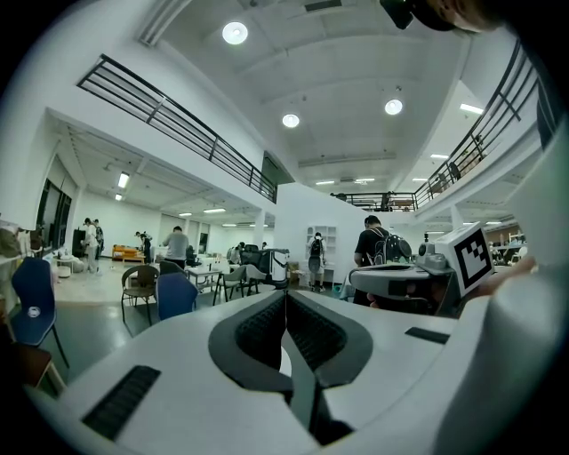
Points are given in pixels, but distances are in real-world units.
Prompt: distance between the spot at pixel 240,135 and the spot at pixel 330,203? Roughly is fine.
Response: roughly 4.0 metres

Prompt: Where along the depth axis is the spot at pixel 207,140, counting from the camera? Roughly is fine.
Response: roughly 2.8 metres

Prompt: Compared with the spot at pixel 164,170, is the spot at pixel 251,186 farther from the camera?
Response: yes

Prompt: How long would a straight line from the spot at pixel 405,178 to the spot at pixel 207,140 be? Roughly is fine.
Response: roughly 9.4 metres

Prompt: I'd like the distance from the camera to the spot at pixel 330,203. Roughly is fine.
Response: roughly 4.9 metres

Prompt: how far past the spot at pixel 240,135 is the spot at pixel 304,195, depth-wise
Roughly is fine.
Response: roughly 1.3 metres

